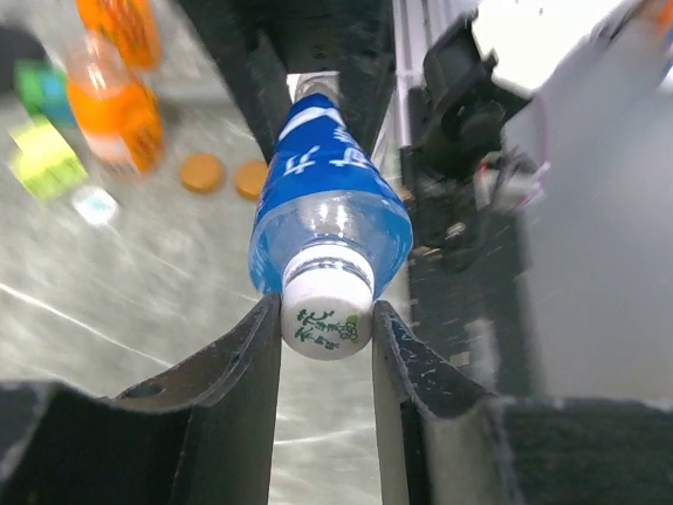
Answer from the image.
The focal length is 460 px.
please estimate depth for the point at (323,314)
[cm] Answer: It's roughly 13.2 cm from the lens.
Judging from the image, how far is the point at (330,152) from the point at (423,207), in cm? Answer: They're about 30.1 cm apart.
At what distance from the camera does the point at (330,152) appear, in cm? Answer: That's 16.2 cm.
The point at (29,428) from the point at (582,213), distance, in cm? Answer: 54.2 cm or so.
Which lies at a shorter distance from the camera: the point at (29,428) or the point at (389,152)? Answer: The point at (29,428) is in front.
